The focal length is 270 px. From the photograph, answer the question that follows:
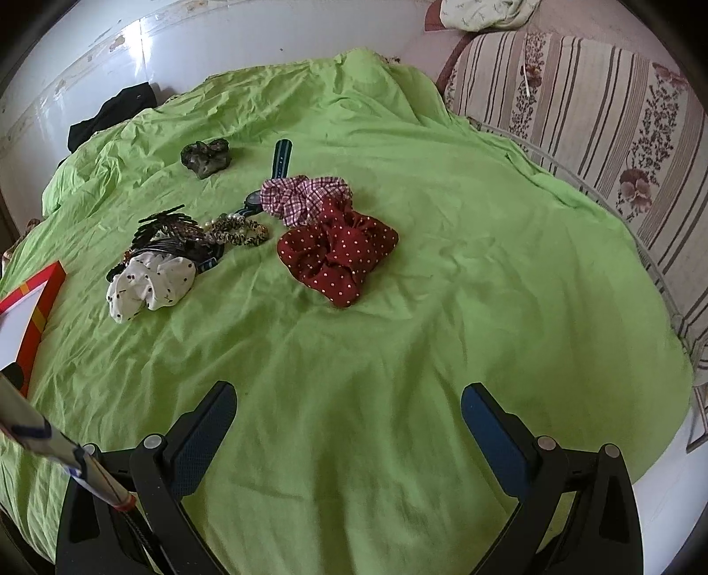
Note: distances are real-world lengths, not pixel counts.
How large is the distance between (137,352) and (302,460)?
158 millimetres

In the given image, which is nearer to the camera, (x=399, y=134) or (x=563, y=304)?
(x=563, y=304)

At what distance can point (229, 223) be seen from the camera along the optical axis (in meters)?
0.261

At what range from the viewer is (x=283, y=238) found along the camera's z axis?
0.638 feet

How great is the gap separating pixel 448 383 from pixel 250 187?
0.354 m

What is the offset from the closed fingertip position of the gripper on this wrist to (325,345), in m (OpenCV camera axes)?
(-0.016, -0.012, 0.036)

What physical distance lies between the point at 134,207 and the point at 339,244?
431mm

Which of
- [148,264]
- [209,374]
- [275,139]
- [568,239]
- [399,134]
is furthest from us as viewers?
[275,139]

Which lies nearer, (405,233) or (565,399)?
(565,399)

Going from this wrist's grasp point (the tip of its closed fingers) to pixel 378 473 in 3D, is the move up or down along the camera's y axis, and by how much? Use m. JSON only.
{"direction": "down", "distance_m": 0.046}

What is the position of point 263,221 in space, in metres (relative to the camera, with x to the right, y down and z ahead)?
(-0.097, -0.095, 0.286)

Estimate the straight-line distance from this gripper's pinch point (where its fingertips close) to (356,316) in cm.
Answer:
6.0

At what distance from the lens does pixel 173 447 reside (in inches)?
2.40

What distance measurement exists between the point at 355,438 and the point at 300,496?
0.135 feet

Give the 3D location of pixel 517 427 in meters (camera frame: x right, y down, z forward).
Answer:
(0.056, 0.040, 0.071)

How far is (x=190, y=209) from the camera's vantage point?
315 millimetres

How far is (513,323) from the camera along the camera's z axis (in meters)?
0.162

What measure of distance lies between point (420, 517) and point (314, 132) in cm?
56.8

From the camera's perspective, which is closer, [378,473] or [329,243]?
[378,473]

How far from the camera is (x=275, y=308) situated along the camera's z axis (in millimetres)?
192

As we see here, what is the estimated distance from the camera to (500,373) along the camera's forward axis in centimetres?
14.1

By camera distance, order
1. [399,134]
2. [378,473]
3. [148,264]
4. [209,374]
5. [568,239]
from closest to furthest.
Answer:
[378,473], [209,374], [148,264], [568,239], [399,134]

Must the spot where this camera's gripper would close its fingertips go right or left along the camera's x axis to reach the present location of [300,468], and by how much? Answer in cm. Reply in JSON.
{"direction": "left", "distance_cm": 2.5}

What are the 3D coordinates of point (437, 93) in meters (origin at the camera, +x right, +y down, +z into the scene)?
(0.209, -0.501, 0.472)

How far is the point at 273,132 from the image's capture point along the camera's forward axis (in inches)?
18.15

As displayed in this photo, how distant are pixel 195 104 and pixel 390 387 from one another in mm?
652

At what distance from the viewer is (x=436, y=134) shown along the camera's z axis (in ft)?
1.270
